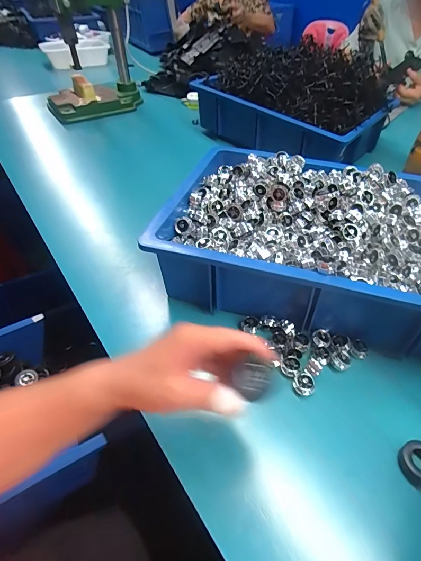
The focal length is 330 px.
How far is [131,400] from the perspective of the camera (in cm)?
29.5

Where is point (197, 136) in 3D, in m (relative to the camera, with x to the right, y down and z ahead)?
(-0.037, -0.461, 1.066)

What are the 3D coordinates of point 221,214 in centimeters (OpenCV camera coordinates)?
(1.9, -10.2, 51.3)

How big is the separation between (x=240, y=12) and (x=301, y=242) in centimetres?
198.3

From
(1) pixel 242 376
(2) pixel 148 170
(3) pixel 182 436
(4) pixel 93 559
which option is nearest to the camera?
(1) pixel 242 376

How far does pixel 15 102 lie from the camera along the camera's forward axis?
1364 millimetres

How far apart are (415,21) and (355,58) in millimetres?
791

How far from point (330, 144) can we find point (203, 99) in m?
0.404

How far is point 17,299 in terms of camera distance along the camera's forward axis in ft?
4.386

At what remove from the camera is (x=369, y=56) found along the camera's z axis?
2.478 ft

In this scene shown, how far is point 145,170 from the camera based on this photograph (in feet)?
4.085

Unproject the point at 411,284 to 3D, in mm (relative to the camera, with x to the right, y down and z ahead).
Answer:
(250, 6, 389)

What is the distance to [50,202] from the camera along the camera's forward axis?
1596mm

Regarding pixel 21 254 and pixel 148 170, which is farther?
pixel 21 254

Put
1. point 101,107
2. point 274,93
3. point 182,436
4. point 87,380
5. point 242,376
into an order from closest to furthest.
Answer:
point 242,376 < point 87,380 < point 182,436 < point 274,93 < point 101,107

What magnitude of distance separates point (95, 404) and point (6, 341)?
19.61 inches

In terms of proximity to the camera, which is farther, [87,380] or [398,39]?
[398,39]

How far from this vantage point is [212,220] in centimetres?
50.6

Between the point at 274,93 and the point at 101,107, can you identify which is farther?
the point at 101,107

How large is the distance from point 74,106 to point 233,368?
1133mm

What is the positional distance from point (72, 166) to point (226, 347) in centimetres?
132.3

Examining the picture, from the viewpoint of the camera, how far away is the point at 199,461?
0.370 metres

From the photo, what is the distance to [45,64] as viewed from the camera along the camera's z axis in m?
2.122
